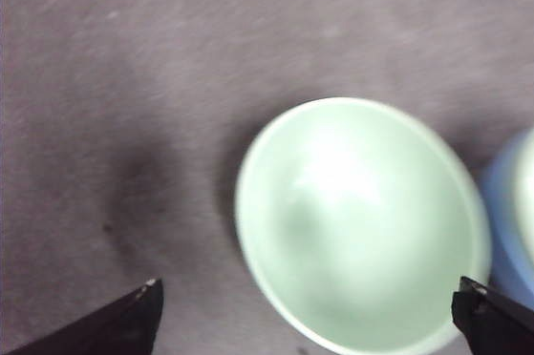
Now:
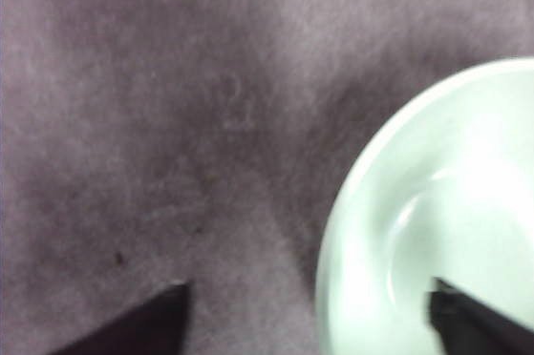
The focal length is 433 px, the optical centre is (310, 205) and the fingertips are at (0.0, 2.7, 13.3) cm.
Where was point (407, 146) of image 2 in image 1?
[282, 151]
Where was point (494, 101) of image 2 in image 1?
[330, 124]
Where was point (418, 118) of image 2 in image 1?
[285, 130]
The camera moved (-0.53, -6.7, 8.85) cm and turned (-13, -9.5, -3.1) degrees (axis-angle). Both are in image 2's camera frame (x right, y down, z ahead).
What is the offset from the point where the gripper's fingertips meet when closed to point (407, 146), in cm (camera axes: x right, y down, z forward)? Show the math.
In image 1: (282, 151)
Lens distortion: small
With the camera's turn undone = (282, 151) rotated by (13, 9.5, 3.1) degrees = (361, 46)
Parallax in y = 46 - 146 = -100 px
Pixels from centre = 46 - 205 = -159 px
Depth = (focal length * move down - pixels from centre * move ahead) / parallax = (433 * (-6.7) - (-159) * 8.85) / (-100) = (-2901.1 - (-1407.15)) / (-100) = -1493.95 / (-100) = 14.9 cm
Right of the camera = (x - centre x) * depth / focal length = (407 - 310) * 14.9 / 433 = 3.3 cm
Down from the camera = (y - centre y) * depth / focal length = (146 - 205) * 14.9 / 433 = -2.0 cm
Offset = (right, down, depth) - fingertips = (3.3, -2.0, 14.9) - (0.0, 2.7, 13.3) = (3.3, -4.7, 1.6) cm
If I closed now, would that point be between the fingertips? no
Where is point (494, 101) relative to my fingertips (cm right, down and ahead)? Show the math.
In image 1: (330, 124)
Lens distortion: small
With the camera's turn undone = (330, 124) rotated by (13, 9.5, 3.1) degrees = (415, 16)
Parallax in y = 16 - 101 = -85 px
Pixels from centre = 16 - 205 = -189 px
Depth = (focal length * move down - pixels from centre * move ahead) / parallax = (433 * (-6.7) - (-189) * 8.85) / (-85) = (-2901.1 - (-1672.65)) / (-85) = -1228.45 / (-85) = 14.5 cm
Right of the camera = (x - centre x) * depth / focal length = (494 - 310) * 14.5 / 433 = 6.2 cm
Down from the camera = (y - centre y) * depth / focal length = (101 - 205) * 14.5 / 433 = -3.5 cm
Offset = (right, down, depth) - fingertips = (6.2, -3.5, 14.5) - (0.0, 2.7, 13.3) = (6.2, -6.2, 1.2) cm
If I closed now, would that point be between the fingertips? no
